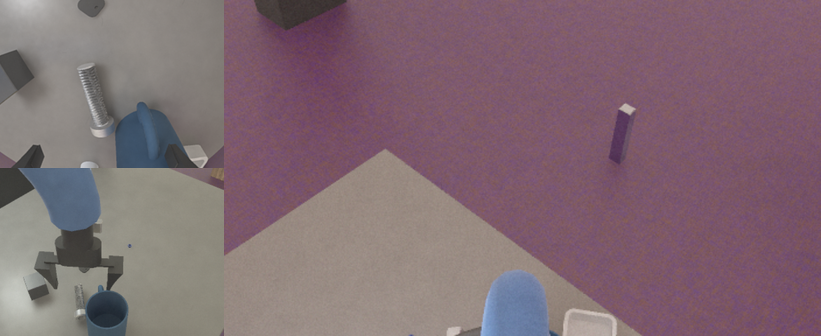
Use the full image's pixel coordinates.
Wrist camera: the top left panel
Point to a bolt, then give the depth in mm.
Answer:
(95, 101), 159 mm

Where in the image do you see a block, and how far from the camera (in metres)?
(5, 76), 0.123 metres

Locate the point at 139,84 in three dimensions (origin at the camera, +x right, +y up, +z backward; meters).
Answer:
(0.034, 0.000, -0.178)

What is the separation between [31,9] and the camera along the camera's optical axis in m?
0.139

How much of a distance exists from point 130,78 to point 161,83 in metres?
0.040

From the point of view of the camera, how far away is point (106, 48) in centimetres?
16.1

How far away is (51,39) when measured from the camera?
0.505 feet

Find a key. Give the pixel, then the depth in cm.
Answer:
(86, 1), 13.7 cm

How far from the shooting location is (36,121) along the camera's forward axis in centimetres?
19.6

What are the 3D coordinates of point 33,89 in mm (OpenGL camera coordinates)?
(-104, -7, -177)

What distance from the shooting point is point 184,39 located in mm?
158

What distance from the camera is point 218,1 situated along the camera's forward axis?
0.451 ft

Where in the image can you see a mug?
(139,159)

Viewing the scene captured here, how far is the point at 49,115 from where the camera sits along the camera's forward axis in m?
0.192

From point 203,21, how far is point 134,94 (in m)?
0.131

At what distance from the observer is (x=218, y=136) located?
223mm

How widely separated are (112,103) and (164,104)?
0.233 feet
